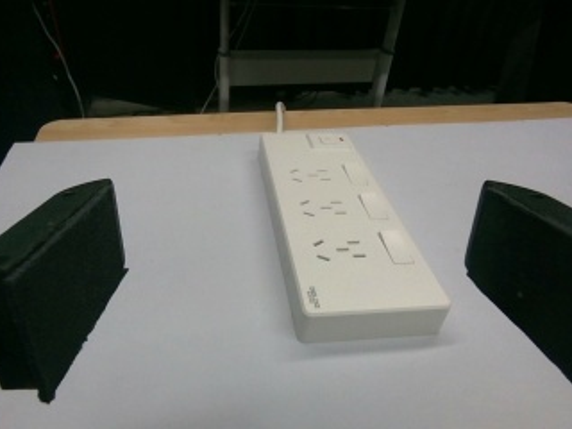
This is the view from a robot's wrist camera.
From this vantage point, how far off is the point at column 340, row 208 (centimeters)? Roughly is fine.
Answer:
29 cm.
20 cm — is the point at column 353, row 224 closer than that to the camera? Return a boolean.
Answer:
False
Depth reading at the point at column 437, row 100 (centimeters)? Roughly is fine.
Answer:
263 cm.
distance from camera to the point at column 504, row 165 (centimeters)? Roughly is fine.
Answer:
42 cm.
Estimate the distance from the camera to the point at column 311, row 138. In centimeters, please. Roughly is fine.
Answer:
38 cm.
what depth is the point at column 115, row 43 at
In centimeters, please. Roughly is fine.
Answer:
193 cm.
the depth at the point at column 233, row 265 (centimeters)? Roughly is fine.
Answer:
27 cm.
